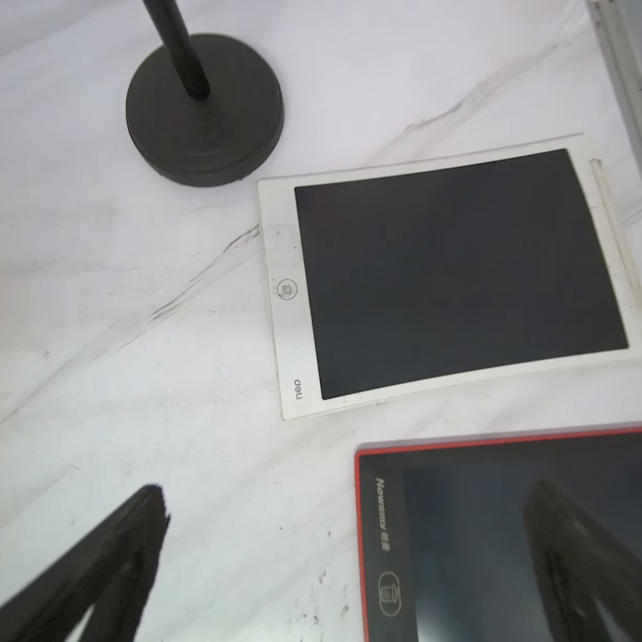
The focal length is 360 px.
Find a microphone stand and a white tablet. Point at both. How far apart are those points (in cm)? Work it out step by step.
Microphone stand: at (204, 112), depth ≈ 25.6 cm
White tablet: at (449, 273), depth ≈ 25.2 cm
Offset in the image plane ≈ 20.4 cm
Depth offset = 25.6 - 25.2 = 0.4 cm
Straight-line distance = √(offset in the image plane² + depth offset²) = √(20.4² + 0.4²) = 20.4 cm
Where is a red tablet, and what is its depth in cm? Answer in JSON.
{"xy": [549, 528], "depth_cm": 8.7}
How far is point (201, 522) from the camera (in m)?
0.21
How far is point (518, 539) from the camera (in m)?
0.22
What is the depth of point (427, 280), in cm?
25.0
